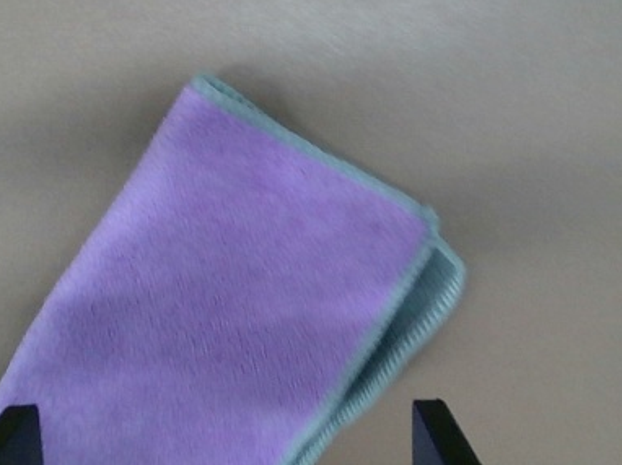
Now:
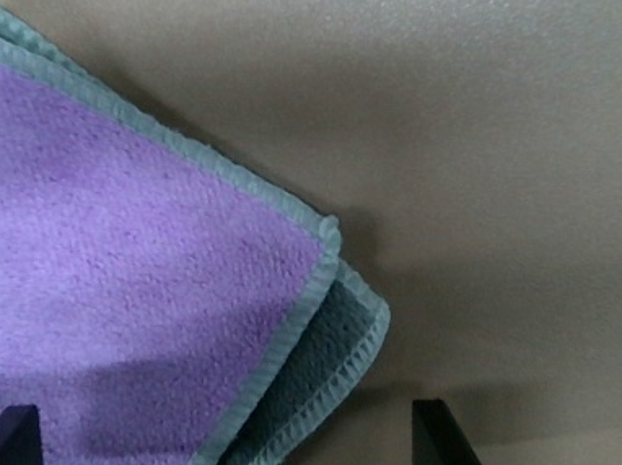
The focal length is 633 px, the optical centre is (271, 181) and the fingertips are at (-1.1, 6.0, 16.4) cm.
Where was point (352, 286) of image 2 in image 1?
[445, 251]
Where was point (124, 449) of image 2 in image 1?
[296, 365]
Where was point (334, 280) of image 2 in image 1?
[434, 247]
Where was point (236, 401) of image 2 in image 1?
[373, 327]
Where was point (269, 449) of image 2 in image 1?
[397, 355]
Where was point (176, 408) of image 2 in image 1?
[332, 335]
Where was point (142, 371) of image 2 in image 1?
[308, 312]
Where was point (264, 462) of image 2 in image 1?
[394, 364]
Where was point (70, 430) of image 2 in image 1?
[257, 356]
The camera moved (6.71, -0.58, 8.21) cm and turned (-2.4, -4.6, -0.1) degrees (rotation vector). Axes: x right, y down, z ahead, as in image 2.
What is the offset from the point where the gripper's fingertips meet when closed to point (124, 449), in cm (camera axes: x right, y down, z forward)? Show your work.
Match in image 1: (296, 365)
Lens distortion: small
Corrected for the turn = (296, 365) rotated by (2.4, 4.6, 0.1) degrees = (346, 338)
Shift in x = 346 − 124 = 222 px
Pixels from centre = 346 − 271 = 75 px
Depth = (focal length × move right − pixels from centre × move ahead) / shift = (633 × 6.71 − 75 × 8.21) / 222 = (4247.43 − 615.75) / 222 = 3631.68 / 222 = 16.4 cm
Right of the camera = (x − centre x) × depth / focal length = (124 − 271) × 16.4 / 633 = -3.8 cm
Down from the camera = (y − centre y) × depth / focal length = (449 − 181) × 16.4 / 633 = 6.9 cm
Offset = (right, down, depth) − fingertips = (-3.8, 6.9, 16.4) − (-1.1, 6.0, 16.4) = (-2.7, 0.9, 0.0) cm
Between the fingers? maybe
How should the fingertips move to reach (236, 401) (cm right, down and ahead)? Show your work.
Match in image 1: (373, 327)
Lens distortion: small
Corrected for the turn = (373, 327) rotated by (2.4, 4.6, 0.1) degrees = (425, 302)
Shift in x = 425 − 236 = 189 px
Pixels from centre = 425 − 271 = 154 px
Depth = (focal length × move right − pixels from centre × move ahead) / shift = (633 × 6.71 − 154 × 8.21) / 189 = (4247.43 − 1264.34) / 189 = 2983.09 / 189 = 15.8 cm
Right of the camera = (x − centre x) × depth / focal length = (236 − 271) × 15.8 / 633 = -0.9 cm
Down from the camera = (y − centre y) × depth / focal length = (401 − 181) × 15.8 / 633 = 5.5 cm
Offset = (right, down, depth) − fingertips = (-0.9, 5.5, 15.8) − (-1.1, 6.0, 16.4) = (0.2, -0.5, -0.6) cm
Between the fingers? yes
